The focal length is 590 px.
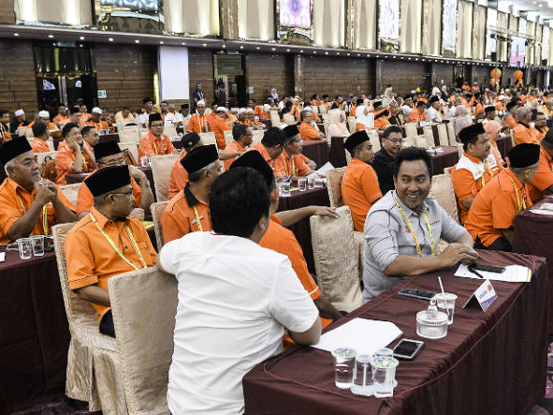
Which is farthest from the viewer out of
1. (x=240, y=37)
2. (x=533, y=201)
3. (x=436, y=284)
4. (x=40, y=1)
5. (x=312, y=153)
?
(x=240, y=37)

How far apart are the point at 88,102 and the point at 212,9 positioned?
3.99 meters

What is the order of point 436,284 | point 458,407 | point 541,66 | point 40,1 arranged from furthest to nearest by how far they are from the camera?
point 541,66 > point 40,1 > point 436,284 > point 458,407

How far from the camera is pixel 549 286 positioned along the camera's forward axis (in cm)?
376

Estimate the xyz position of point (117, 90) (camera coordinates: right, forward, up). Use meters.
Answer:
(-3.85, 14.29, 2.83)

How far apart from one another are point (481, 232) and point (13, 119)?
1063 centimetres

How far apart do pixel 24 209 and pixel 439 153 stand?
5895mm

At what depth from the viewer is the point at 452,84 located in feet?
94.6

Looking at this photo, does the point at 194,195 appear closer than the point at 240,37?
Yes

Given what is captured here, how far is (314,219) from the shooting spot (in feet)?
10.5

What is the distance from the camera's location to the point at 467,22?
2821cm

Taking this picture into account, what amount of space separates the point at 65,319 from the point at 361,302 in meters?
1.67

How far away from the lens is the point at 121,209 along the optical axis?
281cm

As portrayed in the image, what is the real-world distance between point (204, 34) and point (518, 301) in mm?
13777

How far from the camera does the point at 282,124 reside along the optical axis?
12397mm

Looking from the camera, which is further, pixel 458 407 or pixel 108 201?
pixel 108 201

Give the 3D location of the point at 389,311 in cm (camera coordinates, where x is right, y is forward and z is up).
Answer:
(42, 217, -39)

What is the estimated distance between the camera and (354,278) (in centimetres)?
348

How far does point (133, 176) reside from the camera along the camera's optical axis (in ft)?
15.7

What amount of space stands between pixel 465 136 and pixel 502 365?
285cm

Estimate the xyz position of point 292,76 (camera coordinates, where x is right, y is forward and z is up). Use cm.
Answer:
(51, 1891, 418)

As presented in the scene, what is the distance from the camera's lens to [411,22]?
23.4 metres

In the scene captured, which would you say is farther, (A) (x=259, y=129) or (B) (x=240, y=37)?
(B) (x=240, y=37)
